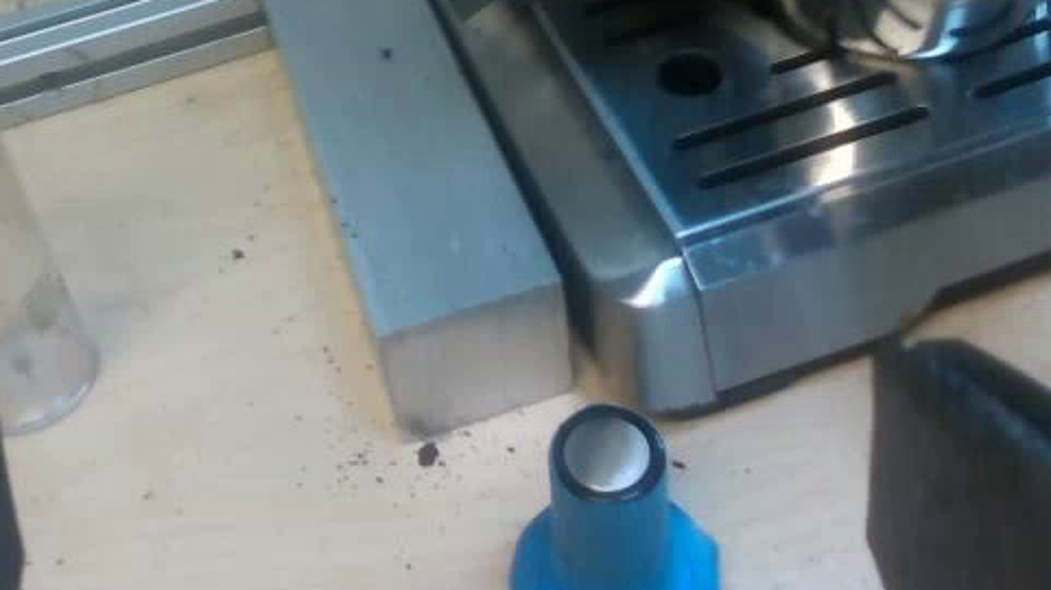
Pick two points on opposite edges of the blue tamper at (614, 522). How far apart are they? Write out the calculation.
True span ≈ 4.1 cm
Opposite edges: (529, 522), (698, 522)
Span in pixels = 698 - 529 = 169 px
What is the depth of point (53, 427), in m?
0.40
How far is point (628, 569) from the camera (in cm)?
29.8
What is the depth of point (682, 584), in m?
0.31
